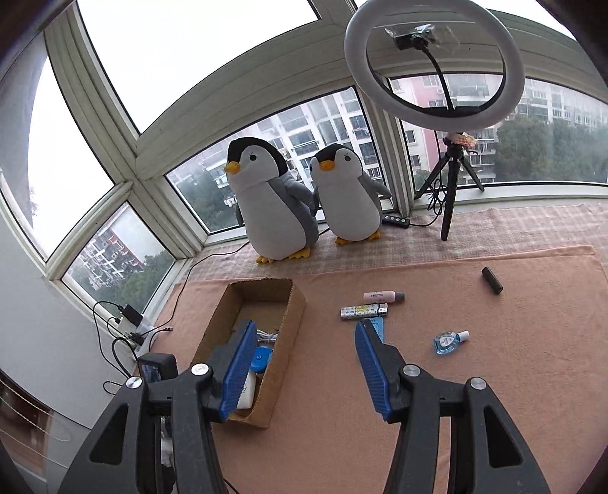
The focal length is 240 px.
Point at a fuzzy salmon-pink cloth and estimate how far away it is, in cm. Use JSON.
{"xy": [465, 367], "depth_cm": 25.1}
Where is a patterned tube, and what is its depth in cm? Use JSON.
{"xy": [363, 312], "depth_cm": 37.8}
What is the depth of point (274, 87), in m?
0.346
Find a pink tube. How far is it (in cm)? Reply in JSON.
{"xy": [382, 296], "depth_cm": 37.5}
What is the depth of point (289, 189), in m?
0.480
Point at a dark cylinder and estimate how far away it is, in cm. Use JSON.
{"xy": [492, 280], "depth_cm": 29.9}
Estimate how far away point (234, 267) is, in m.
0.646
